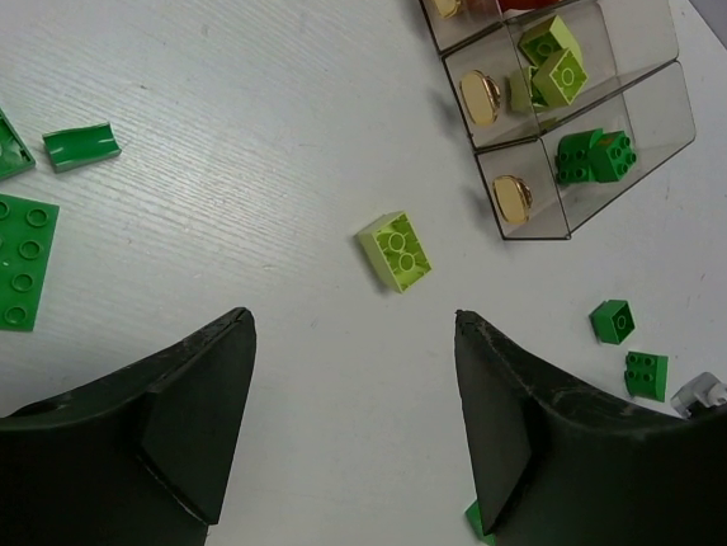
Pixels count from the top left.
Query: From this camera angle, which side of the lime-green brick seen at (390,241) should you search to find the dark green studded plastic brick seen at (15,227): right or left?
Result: left
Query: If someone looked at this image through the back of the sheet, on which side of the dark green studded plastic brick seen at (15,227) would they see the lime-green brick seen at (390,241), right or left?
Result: left
